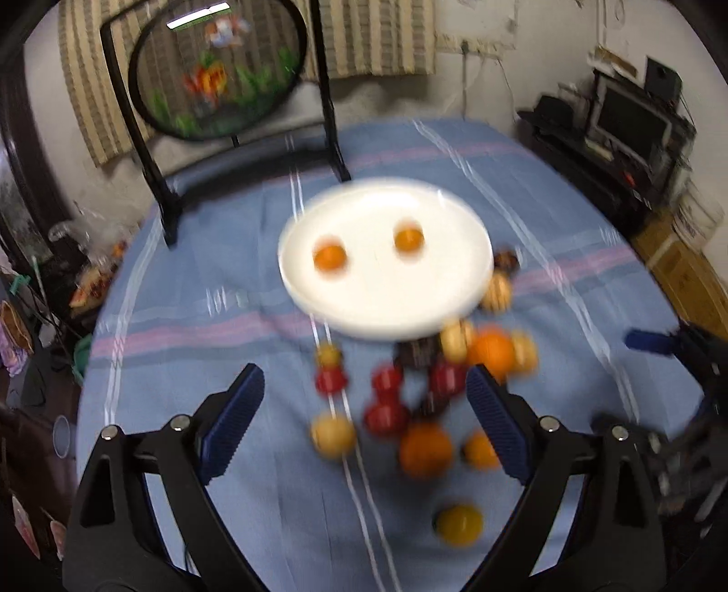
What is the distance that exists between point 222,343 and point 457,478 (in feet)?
0.921

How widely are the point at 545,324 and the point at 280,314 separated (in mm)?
308

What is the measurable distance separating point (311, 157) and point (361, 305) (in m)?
0.325

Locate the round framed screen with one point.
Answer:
(214, 68)

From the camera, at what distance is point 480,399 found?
0.095m

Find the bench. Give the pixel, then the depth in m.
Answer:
[191, 345], 0.284 m

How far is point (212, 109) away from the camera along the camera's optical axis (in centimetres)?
33.8

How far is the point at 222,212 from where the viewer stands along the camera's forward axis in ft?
1.467

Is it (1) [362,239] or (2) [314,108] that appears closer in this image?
(1) [362,239]

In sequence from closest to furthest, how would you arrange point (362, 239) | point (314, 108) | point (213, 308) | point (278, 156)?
point (213, 308) < point (362, 239) < point (278, 156) < point (314, 108)

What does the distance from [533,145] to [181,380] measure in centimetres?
148.1

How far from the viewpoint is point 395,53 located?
0.698 m

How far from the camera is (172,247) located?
0.405 meters

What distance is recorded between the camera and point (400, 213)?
38.9cm

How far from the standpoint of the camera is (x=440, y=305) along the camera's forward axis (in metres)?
0.294

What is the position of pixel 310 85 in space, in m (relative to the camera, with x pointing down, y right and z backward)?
(-0.780, -0.205, -0.856)

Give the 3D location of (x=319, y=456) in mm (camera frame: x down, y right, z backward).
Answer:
(148, -39, -212)

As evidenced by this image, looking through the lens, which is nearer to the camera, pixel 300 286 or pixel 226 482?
pixel 226 482

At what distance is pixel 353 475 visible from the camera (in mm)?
201

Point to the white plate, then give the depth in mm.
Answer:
(386, 314), 294 mm
